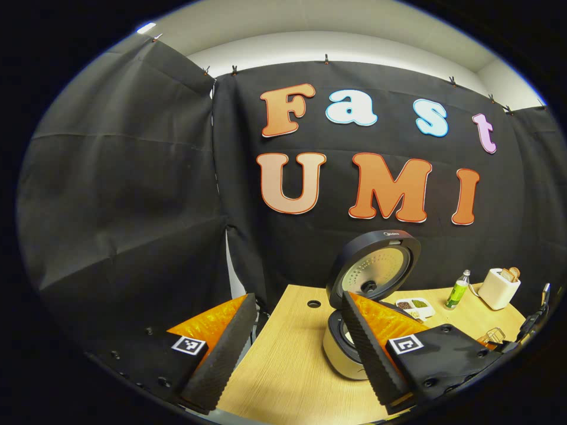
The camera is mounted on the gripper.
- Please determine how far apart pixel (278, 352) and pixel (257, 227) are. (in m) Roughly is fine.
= 0.75
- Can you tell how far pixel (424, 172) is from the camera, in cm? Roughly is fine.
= 64
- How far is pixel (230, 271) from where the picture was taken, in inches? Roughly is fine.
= 42
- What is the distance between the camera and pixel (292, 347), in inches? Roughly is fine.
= 17
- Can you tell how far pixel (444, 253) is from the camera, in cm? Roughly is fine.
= 65
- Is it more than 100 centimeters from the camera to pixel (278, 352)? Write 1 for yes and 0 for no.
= 0
